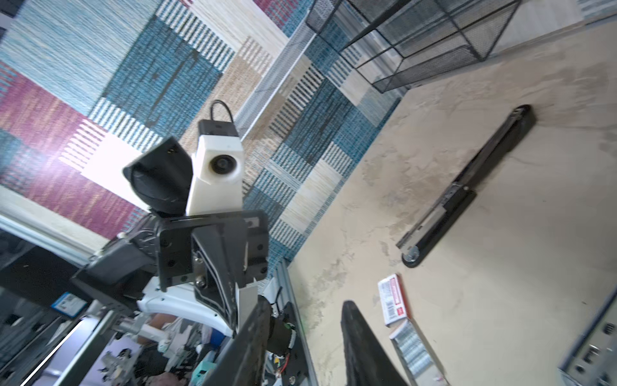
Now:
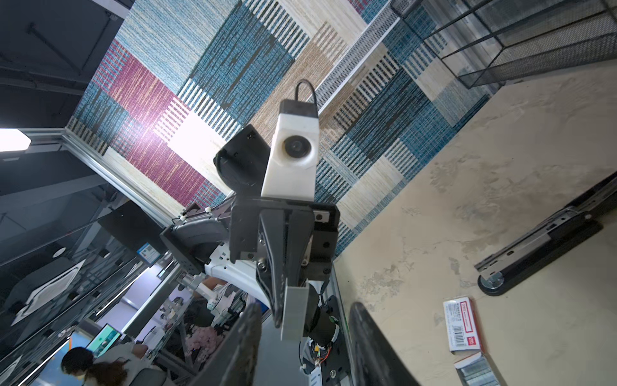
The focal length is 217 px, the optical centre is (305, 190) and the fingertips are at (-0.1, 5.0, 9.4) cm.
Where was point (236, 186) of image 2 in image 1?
[154, 202]
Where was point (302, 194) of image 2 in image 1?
[230, 206]
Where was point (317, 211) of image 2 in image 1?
[247, 218]
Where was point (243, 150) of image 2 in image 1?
[164, 165]
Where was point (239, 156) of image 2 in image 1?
[159, 171]
